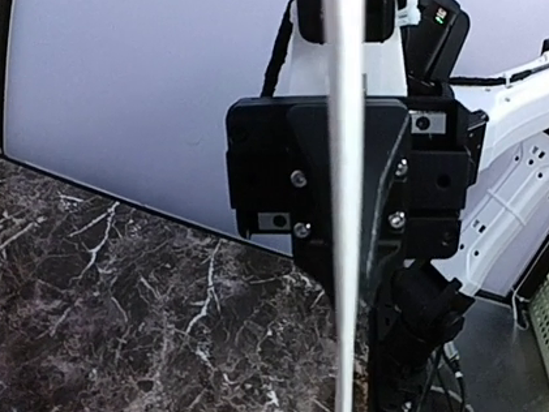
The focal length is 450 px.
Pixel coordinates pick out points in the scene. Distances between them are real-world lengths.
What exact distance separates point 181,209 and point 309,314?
0.297 metres

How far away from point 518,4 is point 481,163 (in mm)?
361

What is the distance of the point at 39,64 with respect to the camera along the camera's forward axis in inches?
26.71

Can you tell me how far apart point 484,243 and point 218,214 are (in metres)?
0.439

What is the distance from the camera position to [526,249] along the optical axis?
26.66 inches

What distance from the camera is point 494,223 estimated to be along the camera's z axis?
0.433 meters

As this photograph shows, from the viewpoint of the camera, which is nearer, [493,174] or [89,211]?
[493,174]

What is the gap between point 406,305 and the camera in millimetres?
479

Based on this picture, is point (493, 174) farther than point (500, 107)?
Yes

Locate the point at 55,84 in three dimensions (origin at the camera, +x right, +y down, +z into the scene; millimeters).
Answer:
(-378, -208, 690)

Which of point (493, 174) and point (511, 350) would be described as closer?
point (493, 174)

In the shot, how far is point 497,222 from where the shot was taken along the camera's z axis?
0.432m

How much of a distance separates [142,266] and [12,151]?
0.433m

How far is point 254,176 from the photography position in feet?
0.625

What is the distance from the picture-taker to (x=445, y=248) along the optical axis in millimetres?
183

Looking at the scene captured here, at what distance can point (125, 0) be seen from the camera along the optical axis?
0.608 meters

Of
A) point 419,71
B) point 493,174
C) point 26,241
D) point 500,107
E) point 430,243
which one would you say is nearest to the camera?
point 430,243

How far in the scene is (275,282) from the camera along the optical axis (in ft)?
2.034

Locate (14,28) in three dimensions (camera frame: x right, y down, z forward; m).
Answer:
(-0.460, -0.310, 0.656)

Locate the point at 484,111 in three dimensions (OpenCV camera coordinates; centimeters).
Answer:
(15.4, -7.1, 30.2)

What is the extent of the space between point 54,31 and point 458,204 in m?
0.709

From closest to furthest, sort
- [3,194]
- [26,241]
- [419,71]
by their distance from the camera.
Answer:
1. [419,71]
2. [26,241]
3. [3,194]

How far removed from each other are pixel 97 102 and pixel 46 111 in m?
0.115
